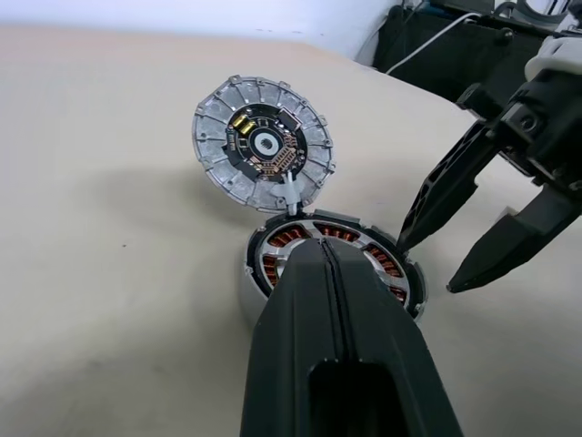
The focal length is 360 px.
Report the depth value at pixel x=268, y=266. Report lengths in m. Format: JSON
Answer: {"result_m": 0.154}
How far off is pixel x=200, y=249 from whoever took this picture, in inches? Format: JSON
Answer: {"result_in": 7.7}
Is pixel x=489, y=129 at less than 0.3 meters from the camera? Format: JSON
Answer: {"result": true}
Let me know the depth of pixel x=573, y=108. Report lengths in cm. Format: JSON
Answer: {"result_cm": 15.2}
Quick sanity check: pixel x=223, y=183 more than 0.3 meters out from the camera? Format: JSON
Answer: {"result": false}
